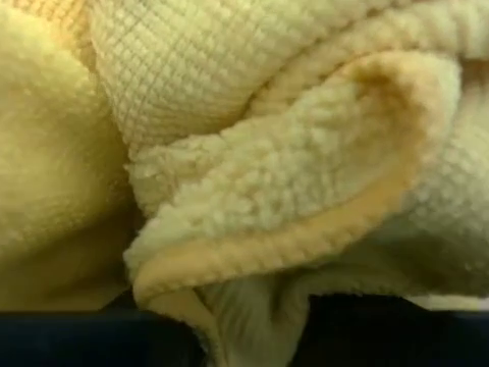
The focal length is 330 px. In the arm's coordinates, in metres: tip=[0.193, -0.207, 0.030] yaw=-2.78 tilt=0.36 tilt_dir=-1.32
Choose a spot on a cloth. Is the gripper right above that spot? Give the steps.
Cloth: pixel (311, 122)
Where the gripper would land: (238, 241)
Gap right in the image ≈ 0.005 m
Gap up in the image ≈ 0.030 m
Image right, in the arm's axes = (cos(yaw), sin(yaw)) = (cos(-2.78), sin(-2.78)) = (-0.935, -0.354)
Image up, in the arm's axes = (-sin(yaw), cos(yaw)) = (0.354, -0.935)
Move = gap right · image right + gap up · image up = 0.005 · (-0.935, -0.354) + 0.030 · (0.354, -0.935) = (0.006, -0.030) m
Target = tip + move = (0.193, -0.207) + (0.006, -0.030) = (0.199, -0.237) m
Length of the move = √(0.006² + (-0.030)²) = 0.031 m
Lined up (within 0.02 m)? 0.031 ≥ 0.02, so no
